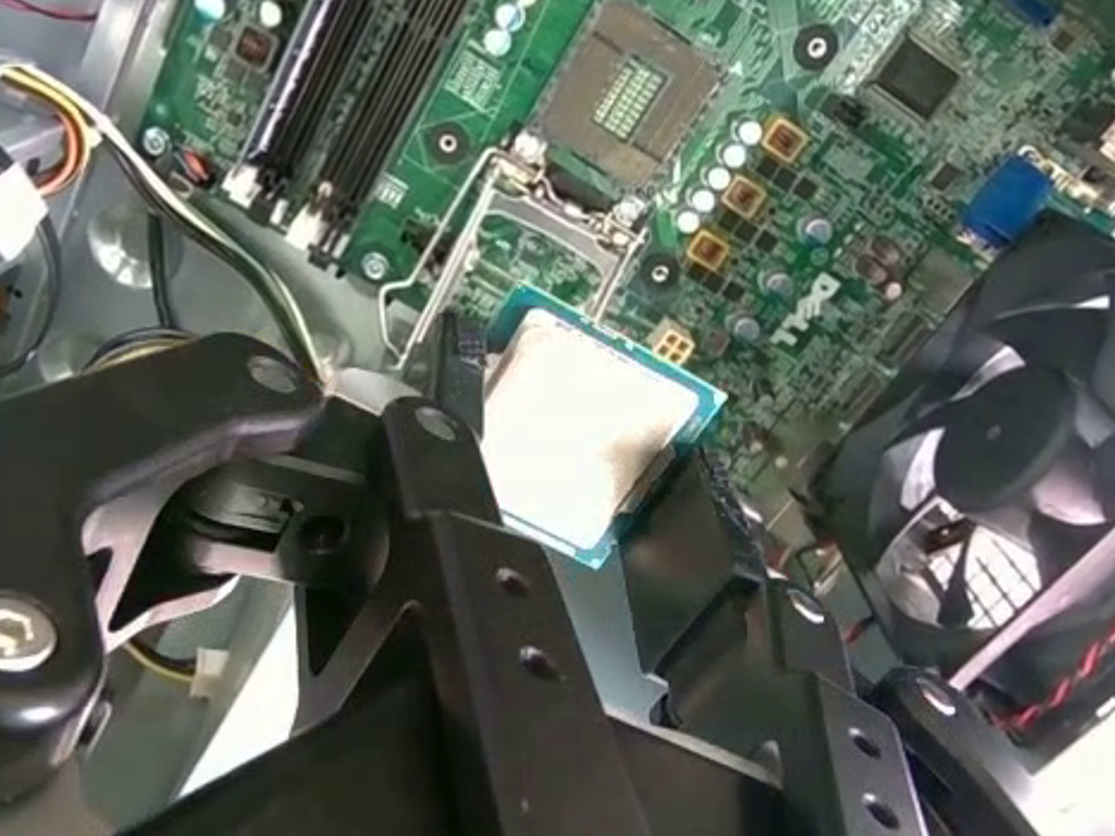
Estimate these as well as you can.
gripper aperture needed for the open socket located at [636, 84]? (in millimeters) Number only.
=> 39
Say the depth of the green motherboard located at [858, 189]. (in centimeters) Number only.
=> 28.1
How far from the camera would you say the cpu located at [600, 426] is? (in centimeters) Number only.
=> 14.9
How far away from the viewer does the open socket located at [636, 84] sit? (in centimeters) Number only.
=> 26.6
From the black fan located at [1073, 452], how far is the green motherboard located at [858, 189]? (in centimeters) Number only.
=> 12.0
